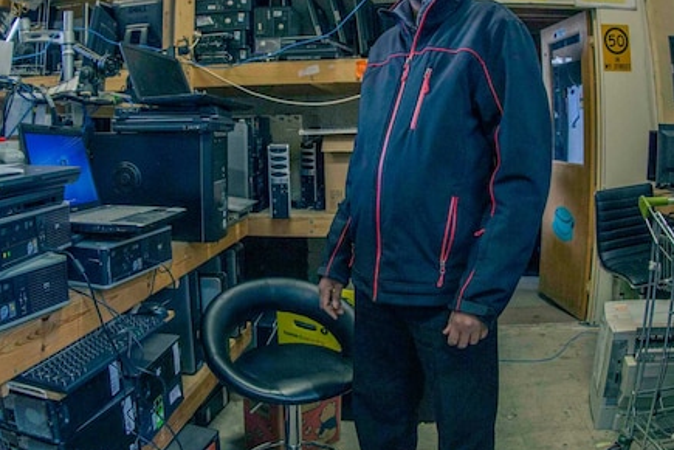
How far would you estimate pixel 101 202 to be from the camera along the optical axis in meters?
1.59

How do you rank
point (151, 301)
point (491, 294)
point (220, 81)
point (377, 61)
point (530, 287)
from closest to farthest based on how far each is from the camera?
point (491, 294), point (377, 61), point (151, 301), point (220, 81), point (530, 287)

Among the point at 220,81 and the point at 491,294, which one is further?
the point at 220,81

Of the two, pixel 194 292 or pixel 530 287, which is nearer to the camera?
pixel 194 292

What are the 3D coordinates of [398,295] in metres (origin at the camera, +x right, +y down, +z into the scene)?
(0.14, 0.15, 1.19)

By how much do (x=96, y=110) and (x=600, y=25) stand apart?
9.32 ft

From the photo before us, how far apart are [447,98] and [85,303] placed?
960 mm

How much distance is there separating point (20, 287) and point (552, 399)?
2082 mm

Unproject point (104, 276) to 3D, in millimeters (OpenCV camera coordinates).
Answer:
(-547, 107, 1109)

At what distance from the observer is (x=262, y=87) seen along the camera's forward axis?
7.70 ft

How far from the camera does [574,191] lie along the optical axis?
126 inches

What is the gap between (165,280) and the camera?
1.35 meters

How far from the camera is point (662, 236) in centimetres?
170

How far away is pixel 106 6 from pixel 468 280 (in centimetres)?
230

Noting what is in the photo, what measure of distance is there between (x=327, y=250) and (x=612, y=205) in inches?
71.5

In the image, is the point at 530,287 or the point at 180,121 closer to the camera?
the point at 180,121

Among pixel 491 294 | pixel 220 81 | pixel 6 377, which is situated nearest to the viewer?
pixel 6 377

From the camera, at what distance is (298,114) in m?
2.65

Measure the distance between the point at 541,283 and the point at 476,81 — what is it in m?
2.75

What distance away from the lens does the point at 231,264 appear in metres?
2.02

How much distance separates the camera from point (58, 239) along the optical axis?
1.04 m

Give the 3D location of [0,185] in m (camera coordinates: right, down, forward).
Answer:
(-0.65, -0.08, 0.87)

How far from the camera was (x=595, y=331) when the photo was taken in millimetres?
2869
